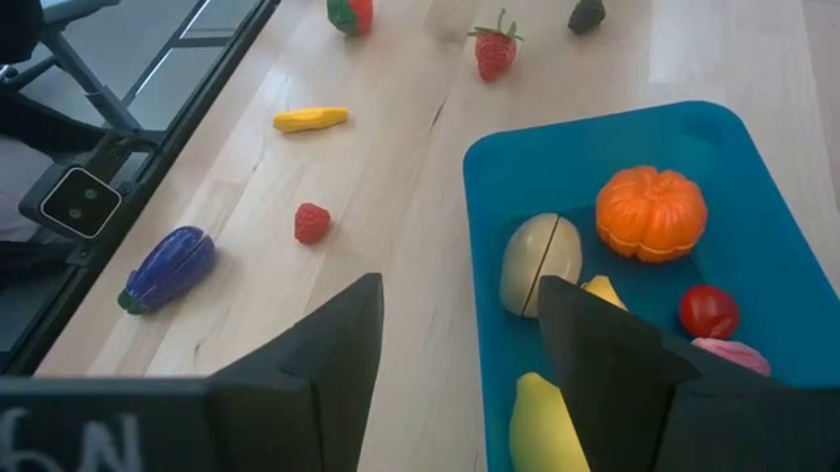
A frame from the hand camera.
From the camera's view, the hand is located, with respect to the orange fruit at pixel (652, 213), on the left.
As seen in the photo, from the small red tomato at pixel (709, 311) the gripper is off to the left.
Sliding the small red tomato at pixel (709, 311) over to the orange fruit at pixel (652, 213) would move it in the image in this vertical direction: up.
